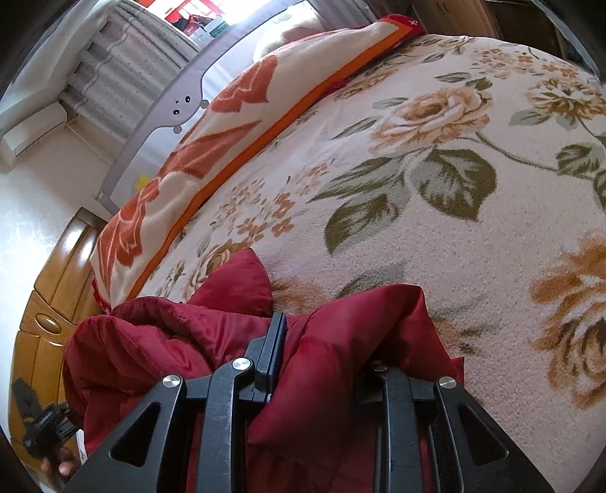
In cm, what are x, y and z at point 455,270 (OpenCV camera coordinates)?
(9.5, 0.6, 12.9)

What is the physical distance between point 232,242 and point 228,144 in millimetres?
327

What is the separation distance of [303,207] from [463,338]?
20.5 cm

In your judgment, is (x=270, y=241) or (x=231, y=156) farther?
(x=231, y=156)

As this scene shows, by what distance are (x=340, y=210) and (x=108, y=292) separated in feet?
3.099

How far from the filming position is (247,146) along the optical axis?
49.3 cm

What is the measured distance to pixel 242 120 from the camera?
1.620 feet

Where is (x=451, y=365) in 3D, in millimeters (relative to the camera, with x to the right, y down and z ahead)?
(71, 52, 92)

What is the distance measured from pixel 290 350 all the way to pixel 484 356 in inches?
4.17

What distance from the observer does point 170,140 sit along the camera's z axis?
0.966 meters

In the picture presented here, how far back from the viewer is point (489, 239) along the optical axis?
121 millimetres

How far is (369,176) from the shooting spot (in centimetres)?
22.1

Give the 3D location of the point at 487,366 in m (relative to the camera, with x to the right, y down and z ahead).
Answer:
(0.098, 0.058, 0.090)

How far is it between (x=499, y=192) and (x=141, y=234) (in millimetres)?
822

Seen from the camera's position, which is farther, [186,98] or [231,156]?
[186,98]

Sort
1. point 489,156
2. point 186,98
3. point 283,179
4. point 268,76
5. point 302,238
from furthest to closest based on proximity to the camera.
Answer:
point 186,98
point 268,76
point 283,179
point 302,238
point 489,156

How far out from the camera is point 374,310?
9.1cm

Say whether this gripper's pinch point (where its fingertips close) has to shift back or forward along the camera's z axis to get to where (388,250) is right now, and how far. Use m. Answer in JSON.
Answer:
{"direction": "forward", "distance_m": 0.039}

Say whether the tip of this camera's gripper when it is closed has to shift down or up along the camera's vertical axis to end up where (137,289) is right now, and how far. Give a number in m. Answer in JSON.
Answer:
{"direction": "down", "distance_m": 0.054}

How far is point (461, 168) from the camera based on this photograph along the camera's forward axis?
0.515ft

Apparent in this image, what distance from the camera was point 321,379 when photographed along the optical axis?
0.238ft

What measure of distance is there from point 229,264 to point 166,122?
3.895ft

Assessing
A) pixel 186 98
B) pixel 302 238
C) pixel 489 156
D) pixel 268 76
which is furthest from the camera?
pixel 186 98

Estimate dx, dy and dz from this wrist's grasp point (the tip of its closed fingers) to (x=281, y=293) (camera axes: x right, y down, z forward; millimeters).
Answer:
(-25, -6, 82)

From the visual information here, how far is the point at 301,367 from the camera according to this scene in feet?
0.251

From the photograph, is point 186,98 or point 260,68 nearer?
point 260,68

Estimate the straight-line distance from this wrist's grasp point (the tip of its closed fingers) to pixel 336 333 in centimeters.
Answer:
4.6
